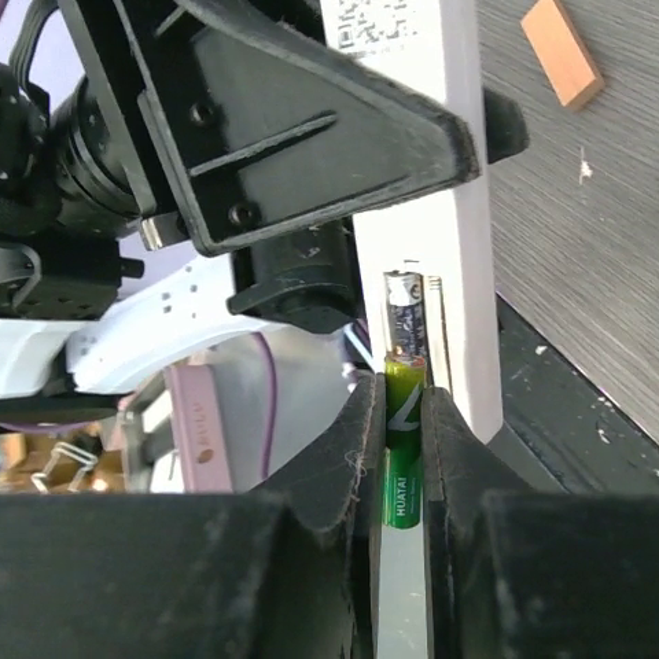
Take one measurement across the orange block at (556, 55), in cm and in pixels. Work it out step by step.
True size ≈ 2.7 cm
Endpoints: (541, 64), (582, 42)
Apparent size = sqrt((582 - 541)^2 + (64 - 42)^2) = 47 px
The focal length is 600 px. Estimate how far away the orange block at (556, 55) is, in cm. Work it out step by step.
Depth = focal length * true size / apparent size = 600 * 2.7 / 47 = 34.5 cm
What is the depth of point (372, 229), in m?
0.167
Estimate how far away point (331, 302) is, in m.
0.373
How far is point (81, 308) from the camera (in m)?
0.295
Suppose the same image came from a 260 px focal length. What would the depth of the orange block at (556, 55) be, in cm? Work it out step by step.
Depth = focal length * true size / apparent size = 260 * 2.7 / 47 = 14.9 cm
